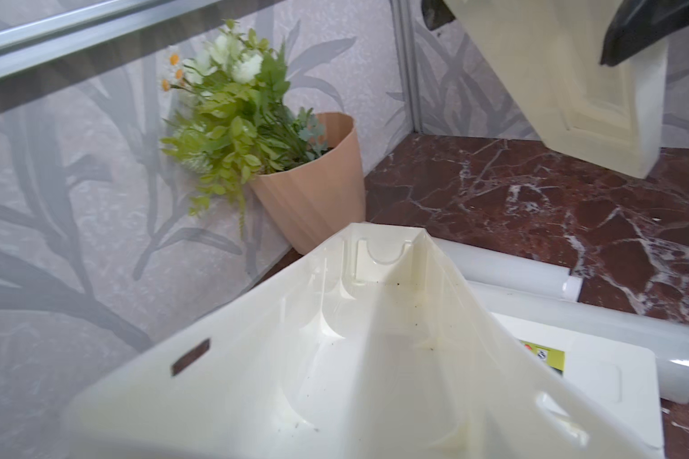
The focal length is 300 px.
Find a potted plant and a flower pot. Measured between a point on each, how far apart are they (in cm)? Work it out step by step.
Potted plant: at (241, 141), depth ~ 37.3 cm
Flower pot: at (313, 197), depth ~ 45.5 cm
Gap across the image ~ 9.2 cm
Depth gap = 45.5 - 37.3 = 8.2 cm
Distance = sqrt(gap across the image**2 + depth gap**2) = sqrt(9.2**2 + 8.2**2) = 12.3 cm
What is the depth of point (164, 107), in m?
0.427
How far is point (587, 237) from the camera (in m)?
0.443
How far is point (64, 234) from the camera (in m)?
0.379
